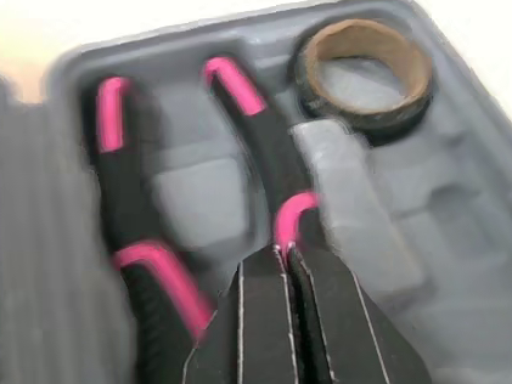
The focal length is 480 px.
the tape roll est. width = 1.6 inches
